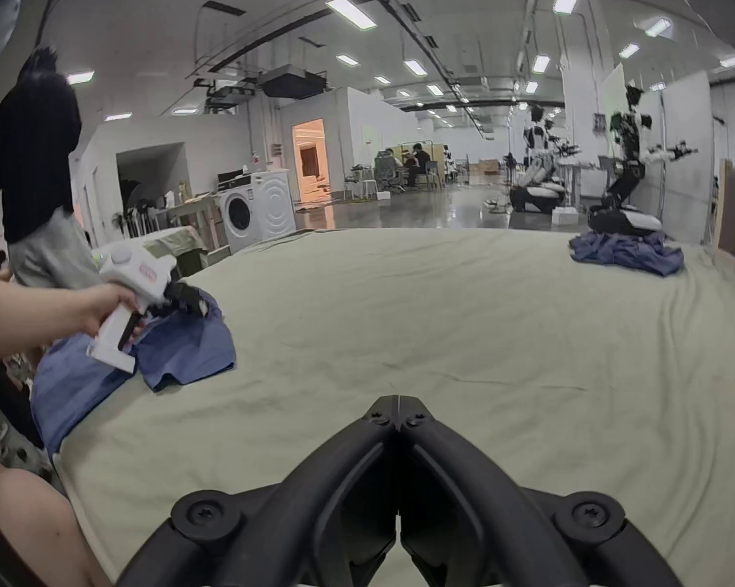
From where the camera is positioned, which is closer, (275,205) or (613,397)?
(613,397)

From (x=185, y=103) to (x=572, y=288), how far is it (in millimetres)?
8735

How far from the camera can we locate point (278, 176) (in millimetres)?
2786

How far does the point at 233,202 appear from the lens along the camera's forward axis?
269.8 centimetres

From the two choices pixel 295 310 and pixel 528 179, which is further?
pixel 528 179

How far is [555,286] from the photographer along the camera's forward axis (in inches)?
18.36

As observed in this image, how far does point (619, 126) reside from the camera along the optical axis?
1440 millimetres

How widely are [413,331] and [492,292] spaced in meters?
0.186

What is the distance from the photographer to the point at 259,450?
23.9cm

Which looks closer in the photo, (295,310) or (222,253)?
(295,310)

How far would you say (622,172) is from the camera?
1.590 metres

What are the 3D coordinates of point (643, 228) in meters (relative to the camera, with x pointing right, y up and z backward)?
(2.267, 0.534, -1.503)

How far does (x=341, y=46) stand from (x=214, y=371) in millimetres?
8731

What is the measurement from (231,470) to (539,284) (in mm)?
575

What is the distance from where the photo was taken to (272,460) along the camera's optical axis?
0.228 meters

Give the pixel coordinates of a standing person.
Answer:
(36, 171)

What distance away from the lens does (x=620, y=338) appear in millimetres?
285

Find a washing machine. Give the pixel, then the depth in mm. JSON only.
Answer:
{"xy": [259, 209], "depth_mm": 2613}

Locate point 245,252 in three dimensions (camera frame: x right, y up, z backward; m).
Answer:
(-0.493, 0.161, -1.057)

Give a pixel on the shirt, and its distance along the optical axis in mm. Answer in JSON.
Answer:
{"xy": [183, 350], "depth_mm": 380}
